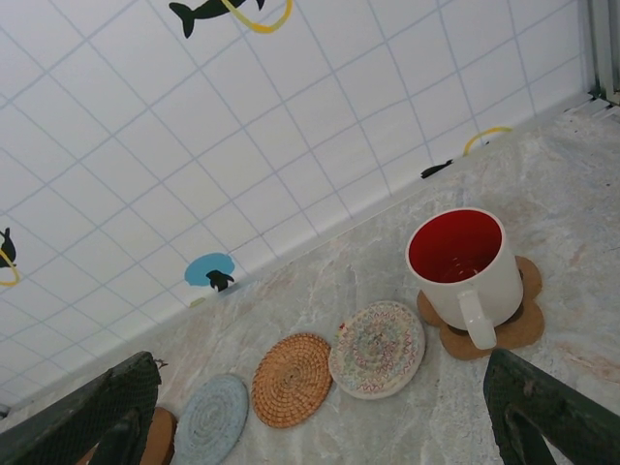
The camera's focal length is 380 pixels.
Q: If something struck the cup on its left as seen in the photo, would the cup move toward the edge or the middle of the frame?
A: the edge
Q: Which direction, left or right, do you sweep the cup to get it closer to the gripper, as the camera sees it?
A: left
